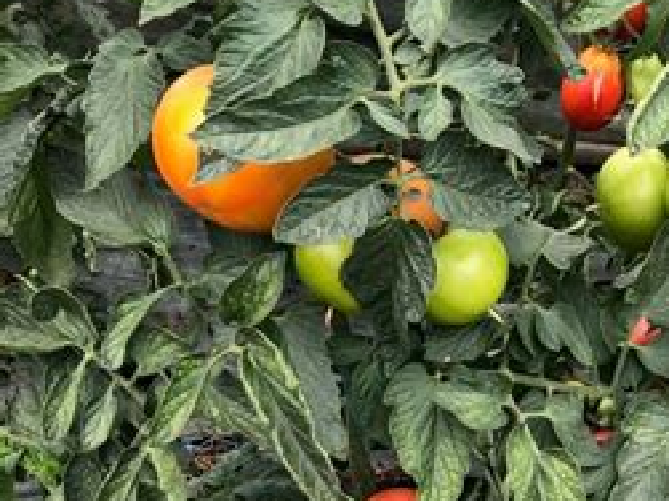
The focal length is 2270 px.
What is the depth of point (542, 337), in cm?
136.8
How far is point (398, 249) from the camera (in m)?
1.229
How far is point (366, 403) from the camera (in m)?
1.367
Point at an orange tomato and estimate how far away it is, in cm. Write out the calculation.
Pixel: (233, 187)
Opposite edges: (155, 113), (278, 211)
Apparent size = sqrt((278 - 155)^2 + (211 - 113)^2) = 157 px
Physical size ≈ 8.6 cm
Depth = focal length * physical size / apparent size = 2270 * 8.6 / 157 = 124.3 cm
